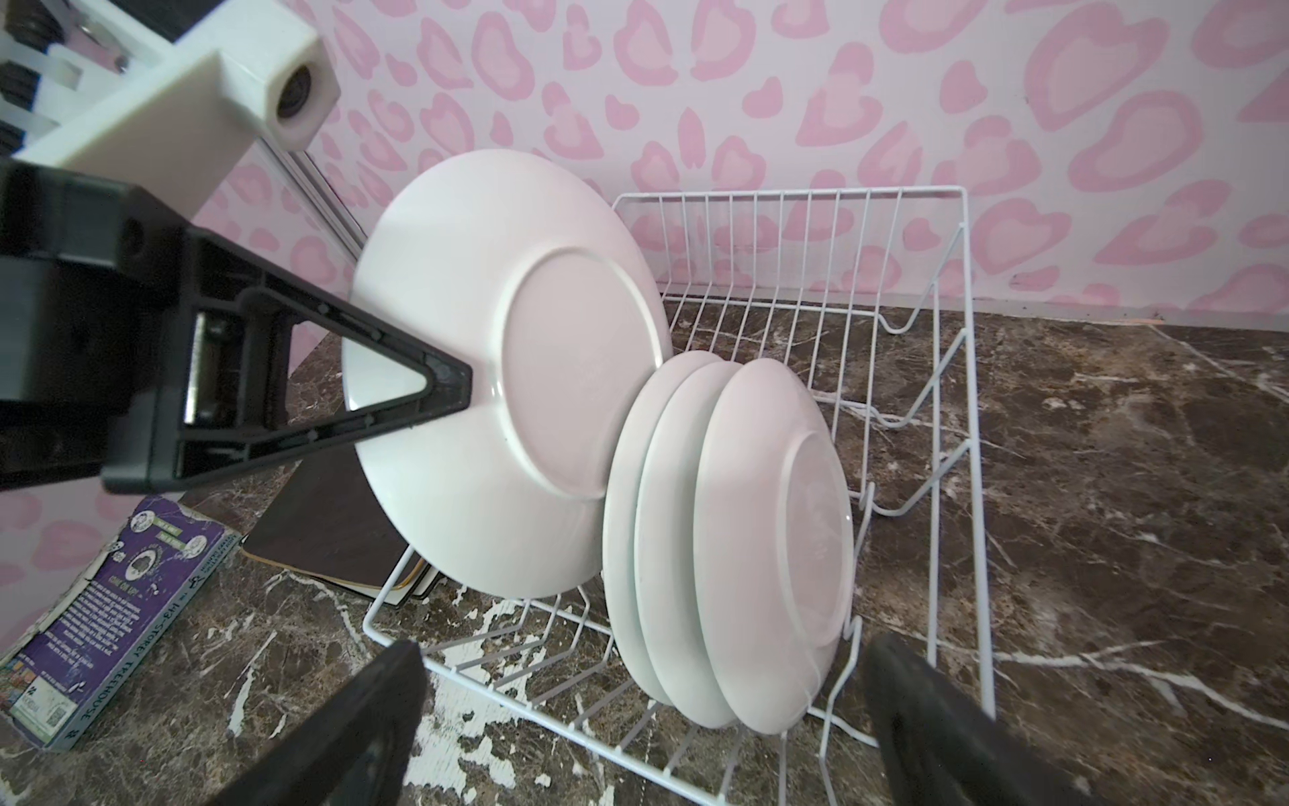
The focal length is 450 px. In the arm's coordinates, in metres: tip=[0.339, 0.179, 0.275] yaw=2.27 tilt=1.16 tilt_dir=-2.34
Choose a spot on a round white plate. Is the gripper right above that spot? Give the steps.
Round white plate: at (502, 370)
Going straight down, the gripper lands at: (729, 751)
Gap right in the image ≈ -0.056 m
Gap up in the image ≈ 0.100 m
Image right, in the arm's axes = (cos(yaw), sin(yaw)) = (cos(2.27), sin(2.27)) = (-0.644, 0.765)
Image up, in the arm's axes = (-sin(yaw), cos(yaw)) = (-0.765, -0.644)
Move = gap right × image right + gap up × image up = -0.056 × (-0.644, 0.765) + 0.100 × (-0.765, -0.644) = (-0.040, -0.107) m
Target = tip + move = (0.339, 0.179) + (-0.040, -0.107) = (0.299, 0.072) m
Length of the move = √((-0.040)² + (-0.107)²) = 0.114 m
Lined up (within 0.02 m)? 0.114 ≥ 0.02, so no
